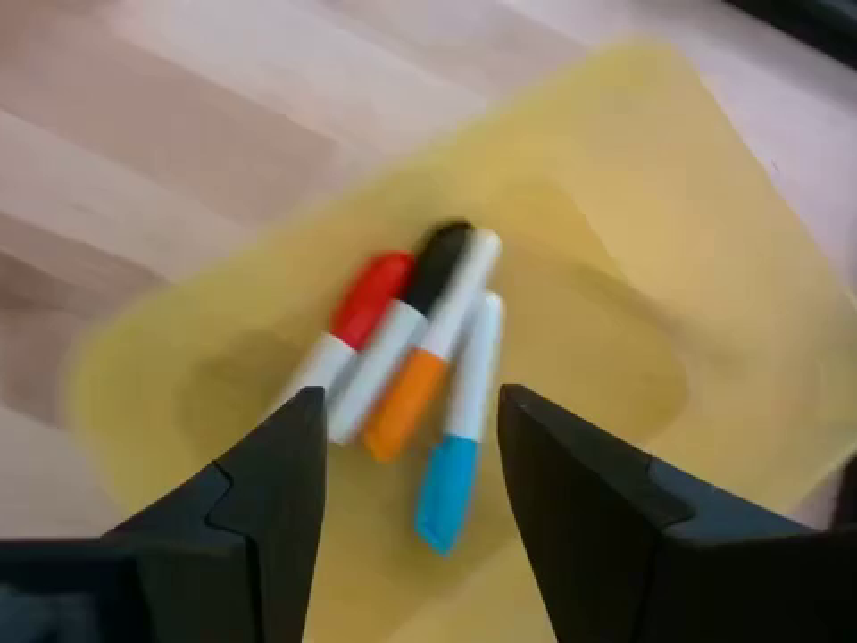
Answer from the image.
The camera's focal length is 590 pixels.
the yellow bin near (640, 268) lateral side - Right.
